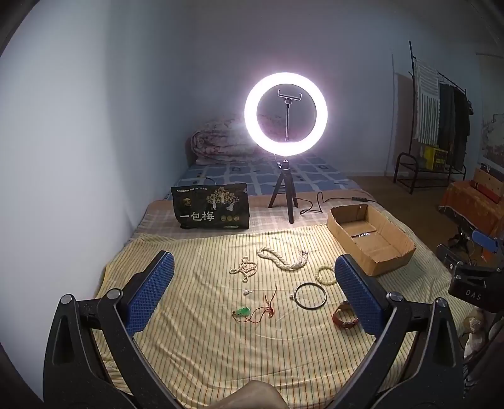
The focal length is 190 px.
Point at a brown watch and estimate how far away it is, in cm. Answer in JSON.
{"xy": [343, 316], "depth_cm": 30.2}
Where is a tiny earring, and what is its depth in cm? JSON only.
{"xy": [247, 292], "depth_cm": 38.1}
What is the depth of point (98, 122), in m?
0.380
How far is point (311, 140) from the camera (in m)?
0.578
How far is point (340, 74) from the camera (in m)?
1.538
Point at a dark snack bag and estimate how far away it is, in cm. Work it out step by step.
Location: (211, 209)
Edges: (209, 184), (211, 228)
Apparent size = sqrt((211 - 209)^2 + (228 - 184)^2) = 44 px
Real size: about 13.8 cm
Distance = focal length * real size / apparent size = 190 * 13.8 / 44 = 59.6 cm
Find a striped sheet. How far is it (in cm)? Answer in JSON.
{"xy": [201, 346], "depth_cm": 26.3}
